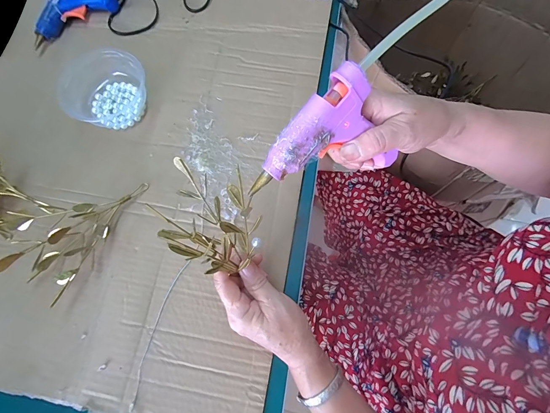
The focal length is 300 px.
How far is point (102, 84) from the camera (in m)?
0.379
